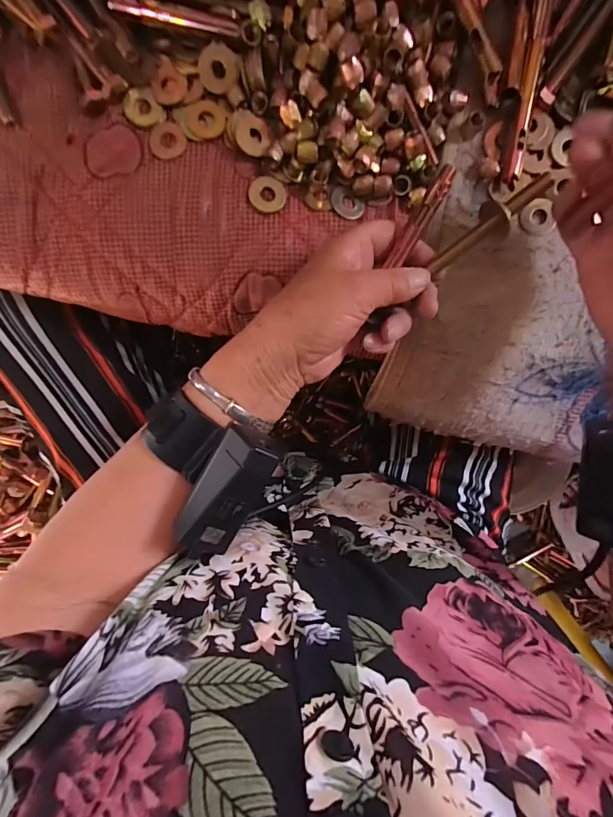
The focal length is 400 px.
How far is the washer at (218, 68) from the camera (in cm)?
26.2
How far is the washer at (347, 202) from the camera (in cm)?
28.0
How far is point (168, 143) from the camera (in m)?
0.262
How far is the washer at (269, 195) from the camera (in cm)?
26.7
